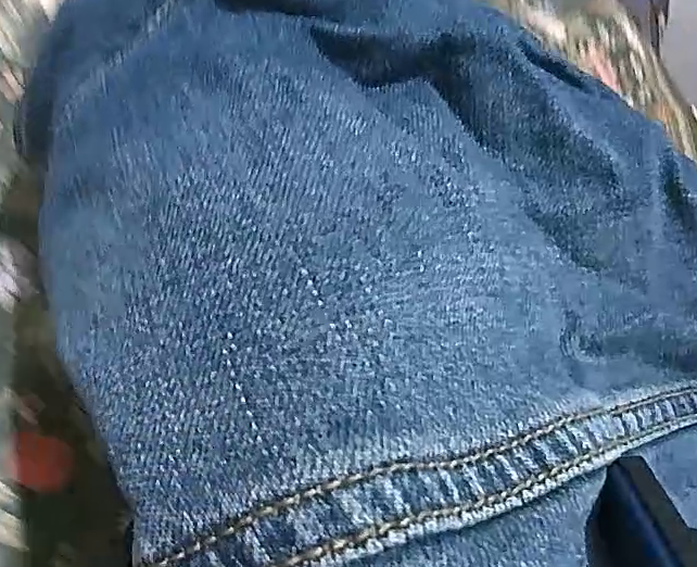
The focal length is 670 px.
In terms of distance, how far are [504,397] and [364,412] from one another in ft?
0.09

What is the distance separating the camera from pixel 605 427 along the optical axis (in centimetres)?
11.9

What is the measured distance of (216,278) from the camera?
127mm

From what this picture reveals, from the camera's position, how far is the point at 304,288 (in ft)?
0.40

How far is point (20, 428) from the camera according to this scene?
0.24 metres

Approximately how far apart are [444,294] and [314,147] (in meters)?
0.05

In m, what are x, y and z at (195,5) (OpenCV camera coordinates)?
(-0.047, -0.083, 0.185)

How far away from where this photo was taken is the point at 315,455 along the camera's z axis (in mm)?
100

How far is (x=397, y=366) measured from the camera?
11.2 cm

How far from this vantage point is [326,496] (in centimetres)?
9.5

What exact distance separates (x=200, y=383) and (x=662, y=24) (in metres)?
1.74

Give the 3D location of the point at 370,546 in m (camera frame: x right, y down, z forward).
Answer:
(0.003, 0.038, 0.091)

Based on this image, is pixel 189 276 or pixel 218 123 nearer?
pixel 189 276

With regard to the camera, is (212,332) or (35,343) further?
(35,343)

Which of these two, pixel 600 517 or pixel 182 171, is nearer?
pixel 600 517

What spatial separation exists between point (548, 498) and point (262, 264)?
6.8 centimetres

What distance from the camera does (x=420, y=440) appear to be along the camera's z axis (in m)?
0.10

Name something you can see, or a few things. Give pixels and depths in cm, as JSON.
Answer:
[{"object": "jeans", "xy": [404, 294], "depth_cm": 12.4}]
